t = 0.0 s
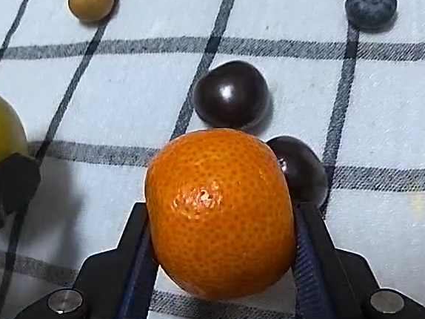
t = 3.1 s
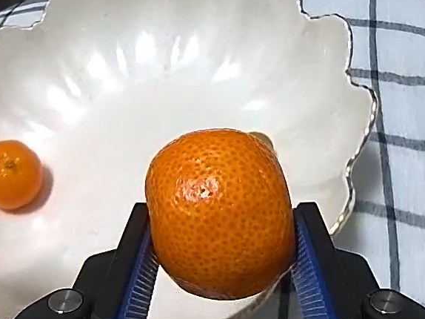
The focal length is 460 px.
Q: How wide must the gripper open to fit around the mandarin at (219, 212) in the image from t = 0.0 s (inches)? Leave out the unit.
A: 1.3
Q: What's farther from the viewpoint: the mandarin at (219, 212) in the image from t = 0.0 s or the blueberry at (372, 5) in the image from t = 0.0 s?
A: blueberry
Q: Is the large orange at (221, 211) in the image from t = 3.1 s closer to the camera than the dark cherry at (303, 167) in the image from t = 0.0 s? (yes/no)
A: Yes.
